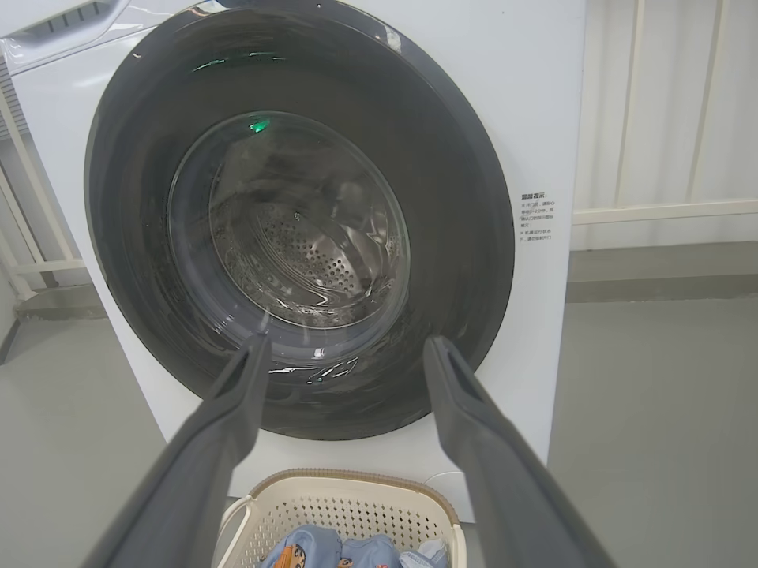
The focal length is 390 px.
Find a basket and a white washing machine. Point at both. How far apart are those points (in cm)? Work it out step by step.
Basket: at (365, 506), depth ≈ 57.5 cm
White washing machine: at (306, 151), depth ≈ 41.5 cm
Difference in the image plane ≈ 46.5 cm
Depth difference = 57.5 - 41.5 = 16.0 cm
Total distance = √(difference in the image plane² + depth difference²) = √(46.5² + 16.0²) = 49.2 cm
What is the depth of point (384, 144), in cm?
35.1
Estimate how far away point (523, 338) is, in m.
0.43
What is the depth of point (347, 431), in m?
0.50
